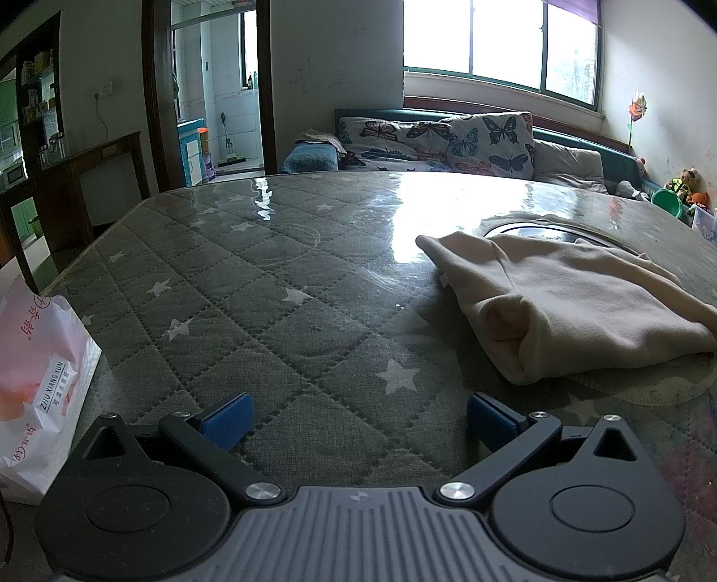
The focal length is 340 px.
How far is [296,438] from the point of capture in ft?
0.488

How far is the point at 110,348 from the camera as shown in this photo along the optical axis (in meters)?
0.192

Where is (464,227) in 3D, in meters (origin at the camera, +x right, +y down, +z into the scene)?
(0.113, -0.100, 0.350)

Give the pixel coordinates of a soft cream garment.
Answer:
(578, 305)

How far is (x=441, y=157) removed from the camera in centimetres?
163.1

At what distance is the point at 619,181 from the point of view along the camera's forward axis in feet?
5.813

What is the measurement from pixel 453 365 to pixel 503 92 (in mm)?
2842

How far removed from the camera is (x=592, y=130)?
85.39 inches

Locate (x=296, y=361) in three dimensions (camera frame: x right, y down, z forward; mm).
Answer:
(-38, 26, 188)

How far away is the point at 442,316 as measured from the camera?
22.3 centimetres

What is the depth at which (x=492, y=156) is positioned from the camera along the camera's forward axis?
1.633m

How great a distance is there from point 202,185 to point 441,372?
536mm

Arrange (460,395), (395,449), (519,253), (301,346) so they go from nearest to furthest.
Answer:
(395,449)
(460,395)
(301,346)
(519,253)

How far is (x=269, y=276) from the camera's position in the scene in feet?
0.862

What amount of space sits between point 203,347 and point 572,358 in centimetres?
21.8

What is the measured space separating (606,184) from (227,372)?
2.584 m

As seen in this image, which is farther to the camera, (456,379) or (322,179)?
(322,179)

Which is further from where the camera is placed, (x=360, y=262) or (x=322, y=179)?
(x=322, y=179)
